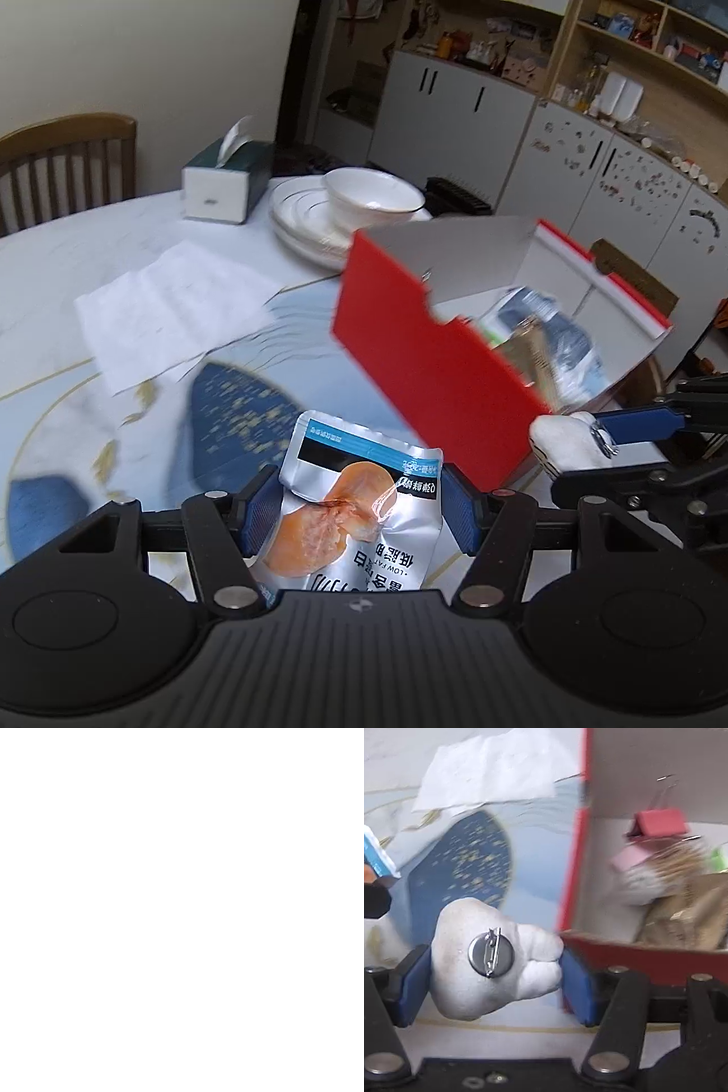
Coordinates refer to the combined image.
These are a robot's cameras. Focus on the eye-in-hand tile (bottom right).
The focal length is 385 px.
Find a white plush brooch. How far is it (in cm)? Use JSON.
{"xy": [491, 965], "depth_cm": 13.1}
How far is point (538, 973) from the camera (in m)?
0.136
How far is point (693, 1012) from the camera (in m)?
0.071
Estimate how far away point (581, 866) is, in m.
0.233
